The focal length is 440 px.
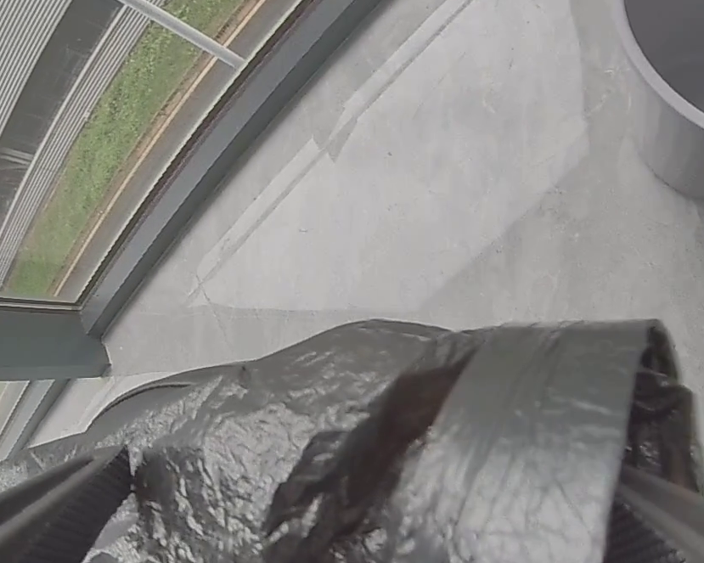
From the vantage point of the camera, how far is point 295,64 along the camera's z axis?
1.947 feet

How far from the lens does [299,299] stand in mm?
611

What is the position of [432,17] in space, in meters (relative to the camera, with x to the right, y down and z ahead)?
(0.114, -0.357, 0.531)

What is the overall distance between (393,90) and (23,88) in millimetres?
497

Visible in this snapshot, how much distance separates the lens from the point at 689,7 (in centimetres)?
30.1

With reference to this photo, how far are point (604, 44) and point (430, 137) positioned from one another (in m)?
0.244

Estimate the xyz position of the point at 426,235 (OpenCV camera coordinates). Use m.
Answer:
(0.091, -0.055, 0.530)

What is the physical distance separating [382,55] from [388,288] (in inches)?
12.73

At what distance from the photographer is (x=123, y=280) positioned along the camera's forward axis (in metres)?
0.749

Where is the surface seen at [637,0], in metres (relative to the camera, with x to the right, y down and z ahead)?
(0.229, -0.213, 0.268)

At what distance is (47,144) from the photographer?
0.528m

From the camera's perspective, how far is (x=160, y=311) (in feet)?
2.463

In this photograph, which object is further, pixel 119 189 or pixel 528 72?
pixel 119 189

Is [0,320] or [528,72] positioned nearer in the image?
[528,72]

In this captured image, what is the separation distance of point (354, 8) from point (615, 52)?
0.358 metres

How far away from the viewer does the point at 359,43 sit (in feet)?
1.917

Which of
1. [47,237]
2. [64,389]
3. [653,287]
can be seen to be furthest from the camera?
[64,389]

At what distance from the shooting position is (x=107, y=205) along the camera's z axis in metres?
0.680

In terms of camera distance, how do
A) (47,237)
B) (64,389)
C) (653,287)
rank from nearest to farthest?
(653,287)
(47,237)
(64,389)

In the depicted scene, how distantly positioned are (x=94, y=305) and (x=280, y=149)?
49.7 cm

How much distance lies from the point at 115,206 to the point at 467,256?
0.587 m

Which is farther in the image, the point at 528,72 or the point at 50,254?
the point at 50,254

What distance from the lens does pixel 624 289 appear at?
44.1 cm
